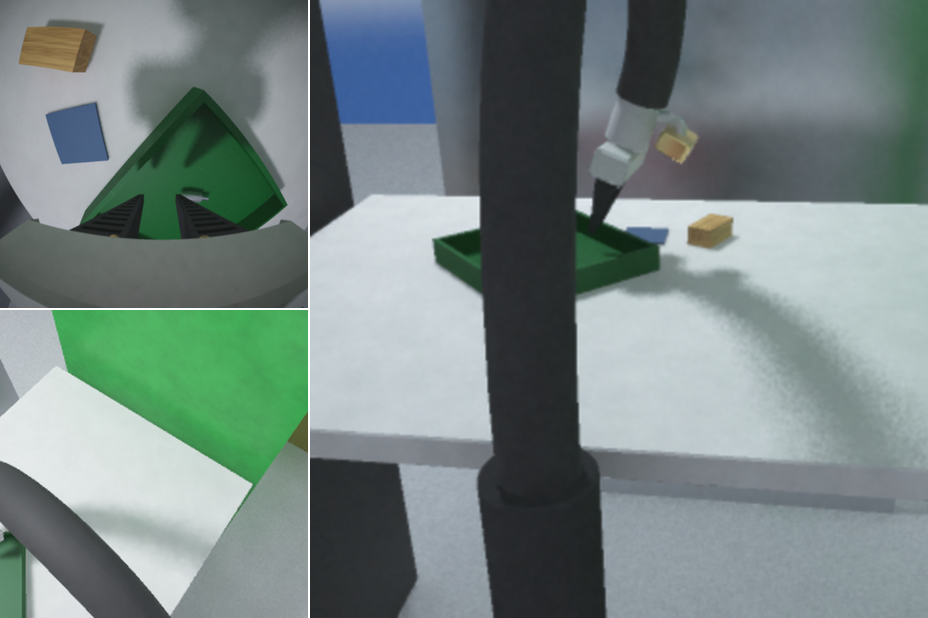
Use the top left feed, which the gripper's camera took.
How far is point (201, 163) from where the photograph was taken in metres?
0.158

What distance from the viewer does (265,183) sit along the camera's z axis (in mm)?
174

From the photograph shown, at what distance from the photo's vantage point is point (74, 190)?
18.1 centimetres

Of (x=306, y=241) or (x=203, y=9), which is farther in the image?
(x=203, y=9)

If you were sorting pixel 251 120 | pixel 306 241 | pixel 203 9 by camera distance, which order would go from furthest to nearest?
pixel 251 120 → pixel 203 9 → pixel 306 241

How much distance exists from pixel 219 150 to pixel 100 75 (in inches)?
5.26

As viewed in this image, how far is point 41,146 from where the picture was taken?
151 millimetres

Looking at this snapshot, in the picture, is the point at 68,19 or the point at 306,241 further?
the point at 68,19

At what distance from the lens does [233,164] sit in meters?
0.159

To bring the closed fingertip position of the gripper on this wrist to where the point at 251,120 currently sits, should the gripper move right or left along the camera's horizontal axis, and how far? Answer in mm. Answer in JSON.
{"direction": "right", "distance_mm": 94}

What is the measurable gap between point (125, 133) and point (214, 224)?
110 mm

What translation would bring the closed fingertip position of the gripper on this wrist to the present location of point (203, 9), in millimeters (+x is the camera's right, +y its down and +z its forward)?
(38, -163, -44)

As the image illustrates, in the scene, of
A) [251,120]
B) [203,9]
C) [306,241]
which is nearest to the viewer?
[306,241]

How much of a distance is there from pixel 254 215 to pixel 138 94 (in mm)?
231

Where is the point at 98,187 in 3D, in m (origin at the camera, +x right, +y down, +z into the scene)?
(-0.066, 0.041, 0.178)

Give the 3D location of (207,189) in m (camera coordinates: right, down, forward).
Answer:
(0.063, 0.041, 0.174)

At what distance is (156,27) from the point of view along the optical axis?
0.329 feet

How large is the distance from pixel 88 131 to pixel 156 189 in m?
0.097

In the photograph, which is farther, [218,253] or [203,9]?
[203,9]

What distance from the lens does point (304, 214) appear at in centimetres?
23.2

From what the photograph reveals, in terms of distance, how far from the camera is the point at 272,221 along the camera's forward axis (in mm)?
226

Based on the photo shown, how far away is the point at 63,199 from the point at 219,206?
0.706ft

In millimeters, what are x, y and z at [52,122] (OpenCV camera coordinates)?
(-103, -32, 135)

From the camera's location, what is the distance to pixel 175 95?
129mm

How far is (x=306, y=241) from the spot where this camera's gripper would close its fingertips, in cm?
11.5

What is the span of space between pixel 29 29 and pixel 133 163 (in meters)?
0.154
